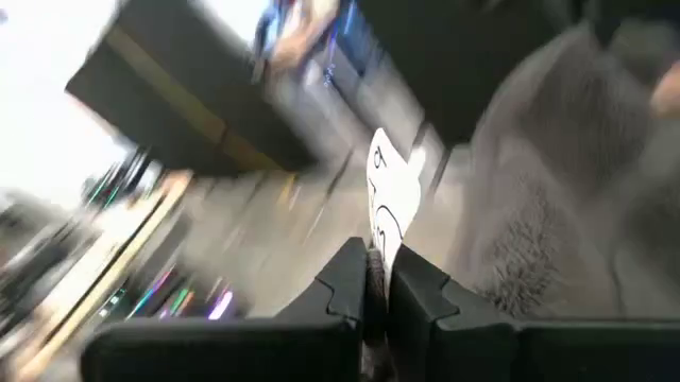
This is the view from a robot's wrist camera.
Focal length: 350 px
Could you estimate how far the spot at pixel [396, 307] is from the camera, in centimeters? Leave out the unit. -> 8.0
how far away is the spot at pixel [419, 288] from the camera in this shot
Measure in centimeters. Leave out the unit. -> 7.0
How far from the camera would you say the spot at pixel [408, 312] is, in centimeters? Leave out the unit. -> 7.1
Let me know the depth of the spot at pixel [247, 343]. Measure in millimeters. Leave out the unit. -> 34
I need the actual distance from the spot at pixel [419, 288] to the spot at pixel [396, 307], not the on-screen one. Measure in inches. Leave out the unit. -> 0.5
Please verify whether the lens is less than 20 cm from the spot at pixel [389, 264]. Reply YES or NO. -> YES
